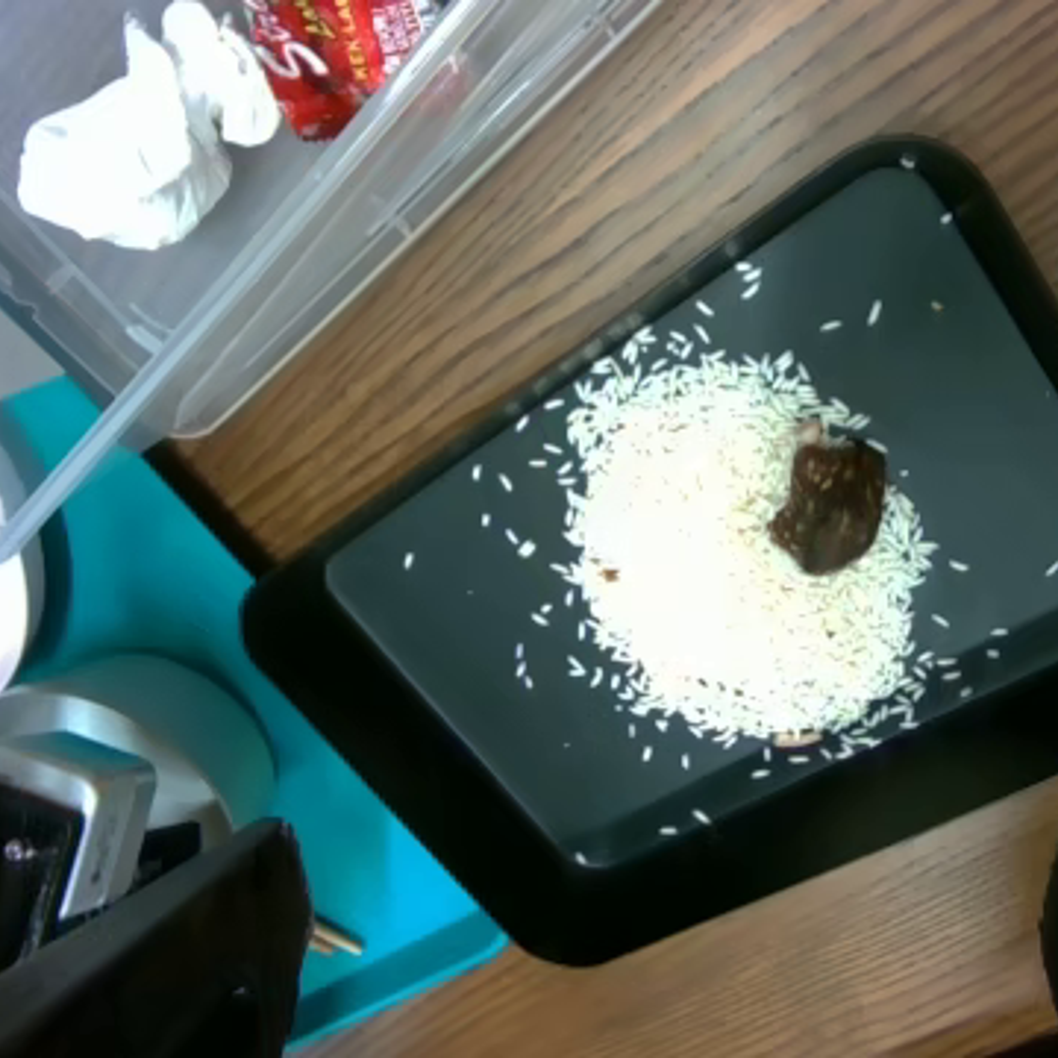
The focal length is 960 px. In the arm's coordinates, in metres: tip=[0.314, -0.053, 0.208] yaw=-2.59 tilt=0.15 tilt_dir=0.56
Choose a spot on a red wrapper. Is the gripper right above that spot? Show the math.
Red wrapper: pixel (336, 45)
Where the gripper would land: (781, 349)
Error right in the picture ≈ -0.122 m
Error up in the picture ≈ 0.083 m
Picture right, in the arm's axes = (cos(yaw), sin(yaw)) = (cos(-2.59), sin(-2.59)) = (-0.852, -0.524)
Picture up, in the arm's axes = (-sin(yaw), cos(yaw)) = (0.524, -0.852)
Move = error right × picture right + error up × picture up = -0.122 × (-0.852, -0.524) + 0.083 × (0.524, -0.852) = (0.147, -0.007) m
Target = tip + move = (0.314, -0.053) + (0.147, -0.007) = (0.461, -0.060) m
Distance to move = √(0.147² + (-0.007)²) = 0.147 m
Lined up (within 0.02 m)? 0.147 ≥ 0.02, so no
